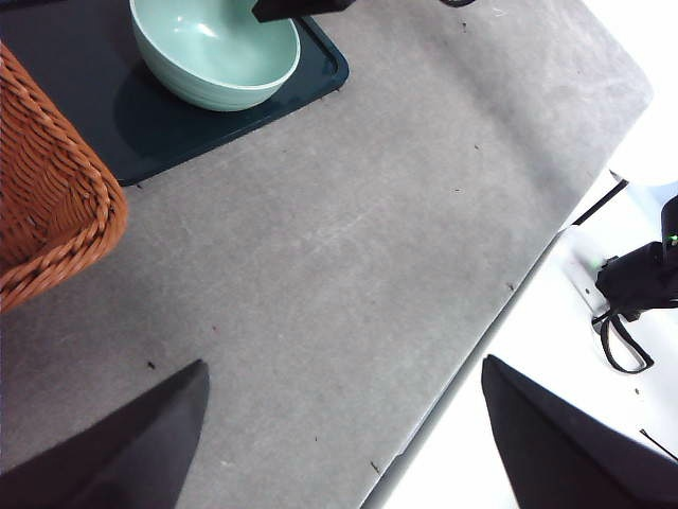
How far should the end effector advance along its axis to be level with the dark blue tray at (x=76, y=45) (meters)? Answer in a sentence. Along where the gripper points, the separation between its tips and the dark blue tray at (x=76, y=45) is 0.273 meters.
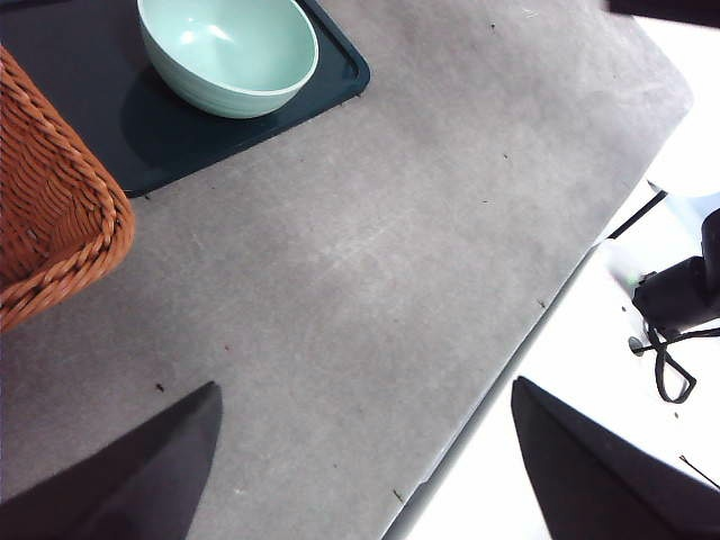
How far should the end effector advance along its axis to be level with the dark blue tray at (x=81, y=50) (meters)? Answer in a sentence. Along where the gripper points, the separation between its tips and the dark blue tray at (x=81, y=50) is 0.273 meters.
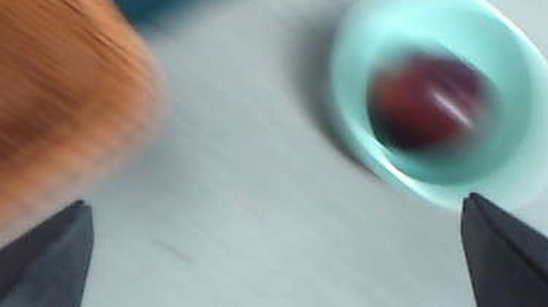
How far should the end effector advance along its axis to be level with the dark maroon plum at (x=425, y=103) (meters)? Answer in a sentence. Along where the gripper points, the separation between its tips and the dark maroon plum at (x=425, y=103) is 0.213 meters.
